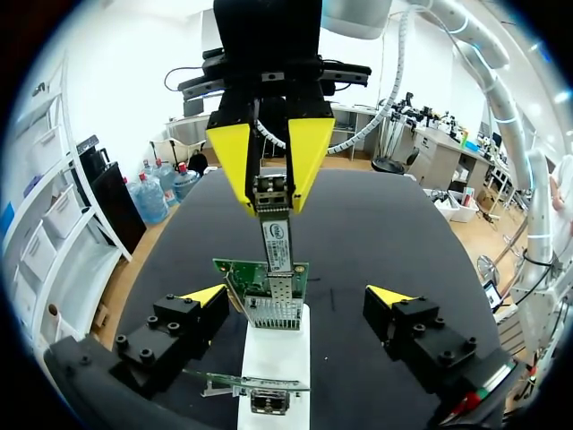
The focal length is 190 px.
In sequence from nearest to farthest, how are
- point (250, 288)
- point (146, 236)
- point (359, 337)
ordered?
point (250, 288) → point (359, 337) → point (146, 236)

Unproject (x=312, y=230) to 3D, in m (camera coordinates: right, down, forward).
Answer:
(0.033, 0.022, 0.356)

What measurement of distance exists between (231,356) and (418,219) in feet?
1.50

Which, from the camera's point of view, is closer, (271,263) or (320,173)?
(271,263)

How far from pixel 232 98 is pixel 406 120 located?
7.263 feet

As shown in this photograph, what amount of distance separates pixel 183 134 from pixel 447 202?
368.4cm

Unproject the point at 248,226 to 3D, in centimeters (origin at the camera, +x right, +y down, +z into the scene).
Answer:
(-9.2, 1.4, 36.2)

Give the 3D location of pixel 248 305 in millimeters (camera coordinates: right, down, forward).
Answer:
(-42, 78, 153)

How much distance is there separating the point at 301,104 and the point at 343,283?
0.25m

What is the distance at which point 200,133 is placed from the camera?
2.66 metres

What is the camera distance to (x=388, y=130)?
6.645 ft

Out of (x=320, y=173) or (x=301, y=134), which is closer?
(x=301, y=134)

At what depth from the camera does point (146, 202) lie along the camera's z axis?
128.5 cm

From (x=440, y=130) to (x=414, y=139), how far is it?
1010 millimetres

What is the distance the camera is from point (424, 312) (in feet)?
0.20

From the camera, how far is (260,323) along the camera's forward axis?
18.5cm

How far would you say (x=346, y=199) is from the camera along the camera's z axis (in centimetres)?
43.6

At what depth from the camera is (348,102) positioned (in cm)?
226.7

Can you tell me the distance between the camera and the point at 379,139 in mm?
2227

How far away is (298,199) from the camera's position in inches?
4.01

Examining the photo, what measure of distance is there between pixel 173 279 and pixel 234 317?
132 mm

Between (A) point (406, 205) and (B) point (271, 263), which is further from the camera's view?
(A) point (406, 205)

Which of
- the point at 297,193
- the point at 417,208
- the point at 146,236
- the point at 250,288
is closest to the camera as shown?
the point at 297,193
